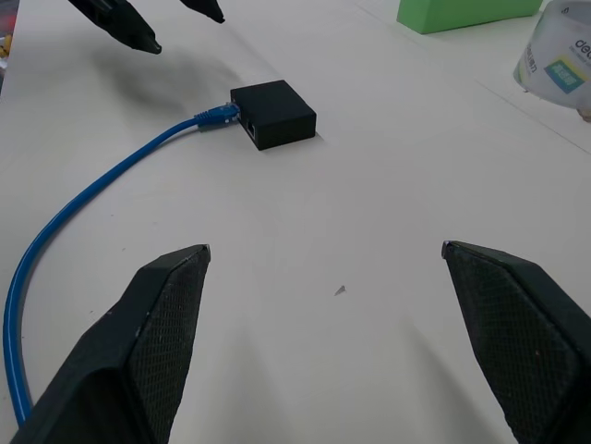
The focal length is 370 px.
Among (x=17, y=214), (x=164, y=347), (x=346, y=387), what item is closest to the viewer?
(x=164, y=347)

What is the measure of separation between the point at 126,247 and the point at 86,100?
16.6cm

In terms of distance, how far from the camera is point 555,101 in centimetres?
32.8

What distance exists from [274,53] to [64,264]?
282 millimetres

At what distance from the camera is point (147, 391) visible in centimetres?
6.3

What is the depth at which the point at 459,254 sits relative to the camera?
3.73 inches

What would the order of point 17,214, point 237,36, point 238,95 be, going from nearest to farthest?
point 17,214 < point 238,95 < point 237,36

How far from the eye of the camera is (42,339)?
6.26 inches

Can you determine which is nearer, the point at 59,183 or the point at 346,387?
the point at 346,387

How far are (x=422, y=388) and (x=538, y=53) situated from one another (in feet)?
1.081

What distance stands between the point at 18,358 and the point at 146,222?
0.279 ft

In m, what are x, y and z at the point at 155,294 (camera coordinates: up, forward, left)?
(-0.014, 0.069, 0.026)

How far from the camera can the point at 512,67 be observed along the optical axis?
382 millimetres

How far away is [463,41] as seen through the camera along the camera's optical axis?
422 mm

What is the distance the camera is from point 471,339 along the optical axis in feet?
0.290

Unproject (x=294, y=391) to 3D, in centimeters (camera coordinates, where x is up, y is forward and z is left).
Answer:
(-6.8, 14.5, -0.1)

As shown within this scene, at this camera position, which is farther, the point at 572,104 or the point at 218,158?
the point at 572,104

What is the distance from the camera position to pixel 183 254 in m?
0.090

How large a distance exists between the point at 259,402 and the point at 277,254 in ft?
0.246

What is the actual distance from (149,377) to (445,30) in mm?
501

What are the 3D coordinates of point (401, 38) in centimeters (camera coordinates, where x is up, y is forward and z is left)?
(20.9, 41.7, -12.7)

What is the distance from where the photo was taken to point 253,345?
0.509 feet

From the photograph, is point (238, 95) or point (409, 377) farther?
point (238, 95)
